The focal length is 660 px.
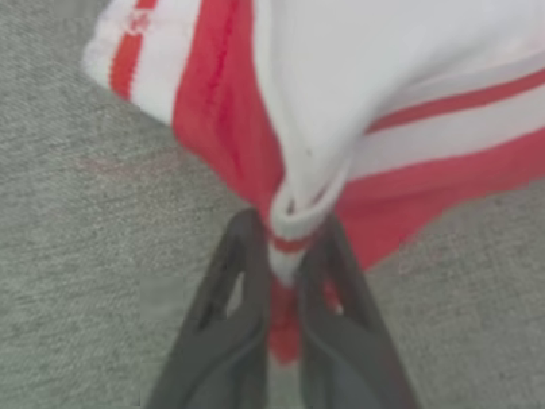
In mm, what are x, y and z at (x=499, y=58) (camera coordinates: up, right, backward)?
(24, 37, -104)

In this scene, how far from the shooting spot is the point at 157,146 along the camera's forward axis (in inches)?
5.88

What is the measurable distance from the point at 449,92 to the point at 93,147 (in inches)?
3.20

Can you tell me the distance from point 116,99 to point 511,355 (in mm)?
106

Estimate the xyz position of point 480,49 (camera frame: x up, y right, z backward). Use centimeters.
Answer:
(2.5, 3.3, -10.2)

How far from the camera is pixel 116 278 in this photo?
0.478ft

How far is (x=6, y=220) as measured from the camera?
0.146 meters

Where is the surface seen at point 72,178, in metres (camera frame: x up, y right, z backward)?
(0.006, -0.044, -0.148)

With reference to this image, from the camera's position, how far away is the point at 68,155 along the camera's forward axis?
149 millimetres

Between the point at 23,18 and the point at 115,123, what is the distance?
33 mm

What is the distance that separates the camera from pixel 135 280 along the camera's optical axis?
0.146 metres

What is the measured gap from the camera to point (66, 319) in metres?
0.144

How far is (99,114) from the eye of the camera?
150 mm

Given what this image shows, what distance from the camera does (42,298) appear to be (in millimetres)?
144

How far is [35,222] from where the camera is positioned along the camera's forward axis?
0.147 metres
